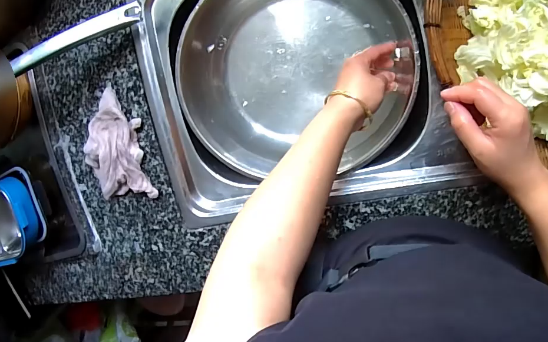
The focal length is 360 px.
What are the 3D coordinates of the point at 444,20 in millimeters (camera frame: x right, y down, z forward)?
(197, -194, 384)

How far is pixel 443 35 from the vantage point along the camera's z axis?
0.388 meters

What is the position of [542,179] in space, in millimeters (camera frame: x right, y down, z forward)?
(247, -4, 272)

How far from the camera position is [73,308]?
109.8 centimetres

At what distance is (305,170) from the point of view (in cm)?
35.3

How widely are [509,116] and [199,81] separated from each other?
415 mm

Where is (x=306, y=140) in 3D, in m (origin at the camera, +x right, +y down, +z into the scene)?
(0.033, -0.032, 0.377)

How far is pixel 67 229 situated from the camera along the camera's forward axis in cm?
57.4

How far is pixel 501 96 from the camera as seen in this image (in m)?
0.270

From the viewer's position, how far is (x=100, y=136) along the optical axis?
478 mm

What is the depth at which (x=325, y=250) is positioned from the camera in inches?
16.61

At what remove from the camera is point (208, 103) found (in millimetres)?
532

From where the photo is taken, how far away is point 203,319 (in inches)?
11.03
